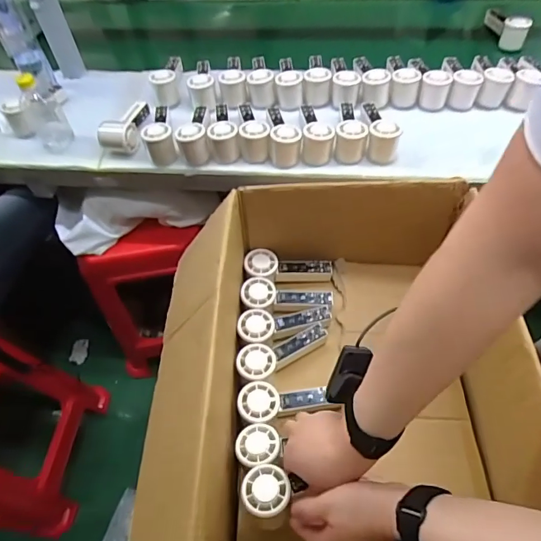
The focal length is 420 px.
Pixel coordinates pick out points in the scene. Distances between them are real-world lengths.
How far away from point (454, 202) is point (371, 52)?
75.7 centimetres

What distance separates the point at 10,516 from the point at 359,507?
1.06 metres

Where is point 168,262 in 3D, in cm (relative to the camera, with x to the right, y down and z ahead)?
(-24.5, -1.8, 100.6)

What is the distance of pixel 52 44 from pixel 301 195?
2.578 ft

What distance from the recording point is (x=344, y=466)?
42.4 centimetres

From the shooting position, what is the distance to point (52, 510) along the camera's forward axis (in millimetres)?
1102

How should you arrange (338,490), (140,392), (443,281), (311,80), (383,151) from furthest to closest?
(140,392) → (311,80) → (383,151) → (338,490) → (443,281)

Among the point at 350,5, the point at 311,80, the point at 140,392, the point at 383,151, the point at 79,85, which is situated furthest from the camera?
the point at 140,392

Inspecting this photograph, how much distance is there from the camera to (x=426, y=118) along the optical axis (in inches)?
34.76

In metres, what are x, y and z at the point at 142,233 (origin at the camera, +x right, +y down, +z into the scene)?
(-0.303, -0.088, 0.989)

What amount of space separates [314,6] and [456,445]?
129.9cm

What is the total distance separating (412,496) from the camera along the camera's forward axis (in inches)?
15.14

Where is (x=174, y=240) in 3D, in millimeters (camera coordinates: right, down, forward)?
(-230, -73, 1004)

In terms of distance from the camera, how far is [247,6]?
1.32m

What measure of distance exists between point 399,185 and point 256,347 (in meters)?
0.32

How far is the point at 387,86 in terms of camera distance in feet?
2.79

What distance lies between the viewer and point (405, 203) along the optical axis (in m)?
0.65

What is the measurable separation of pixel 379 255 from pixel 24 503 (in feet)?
3.48

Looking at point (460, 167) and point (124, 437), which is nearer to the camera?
point (460, 167)

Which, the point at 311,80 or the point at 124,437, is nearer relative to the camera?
the point at 311,80

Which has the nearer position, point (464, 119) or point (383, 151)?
point (383, 151)

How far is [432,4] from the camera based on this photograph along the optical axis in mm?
1242

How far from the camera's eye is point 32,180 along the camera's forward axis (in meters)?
0.92
